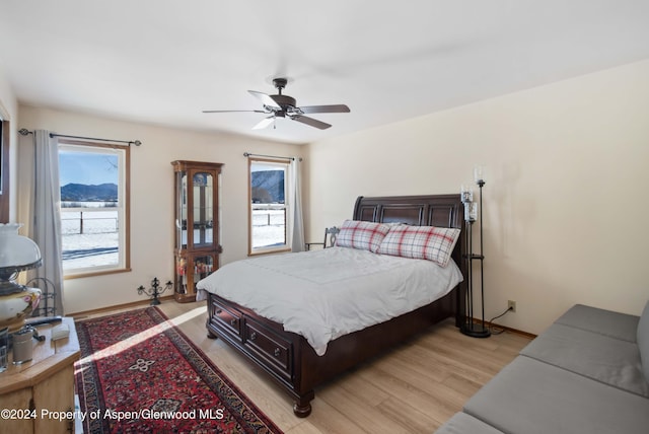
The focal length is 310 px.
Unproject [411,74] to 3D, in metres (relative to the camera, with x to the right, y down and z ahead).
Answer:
(0.77, -1.27, 2.76)

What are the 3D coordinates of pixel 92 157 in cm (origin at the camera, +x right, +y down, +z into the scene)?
(-301, -77, 403)

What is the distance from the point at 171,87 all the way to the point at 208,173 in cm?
171

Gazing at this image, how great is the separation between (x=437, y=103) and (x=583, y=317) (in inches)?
97.5

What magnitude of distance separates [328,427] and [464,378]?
3.86 ft

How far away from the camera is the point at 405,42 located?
2211 millimetres

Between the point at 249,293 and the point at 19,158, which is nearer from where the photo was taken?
the point at 249,293

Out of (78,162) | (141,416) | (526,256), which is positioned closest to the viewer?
(141,416)

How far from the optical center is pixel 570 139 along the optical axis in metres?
2.88

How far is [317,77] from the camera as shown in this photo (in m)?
2.78

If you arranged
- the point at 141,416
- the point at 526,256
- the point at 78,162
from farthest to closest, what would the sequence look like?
the point at 78,162, the point at 526,256, the point at 141,416

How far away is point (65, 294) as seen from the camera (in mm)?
3746

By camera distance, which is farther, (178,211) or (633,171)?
(178,211)

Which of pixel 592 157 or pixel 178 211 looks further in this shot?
pixel 178 211

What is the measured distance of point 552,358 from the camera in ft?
5.81

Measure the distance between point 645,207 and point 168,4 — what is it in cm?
375

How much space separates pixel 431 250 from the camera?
128 inches

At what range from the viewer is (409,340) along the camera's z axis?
10.2 feet

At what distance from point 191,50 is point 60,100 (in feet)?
6.98

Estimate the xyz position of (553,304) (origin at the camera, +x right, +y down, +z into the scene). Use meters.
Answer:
(2.22, 0.85, 3.01)

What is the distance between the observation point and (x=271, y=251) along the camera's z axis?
558 cm

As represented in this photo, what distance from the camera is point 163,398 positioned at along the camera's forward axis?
2.17 m

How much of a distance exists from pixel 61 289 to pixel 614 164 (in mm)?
5712
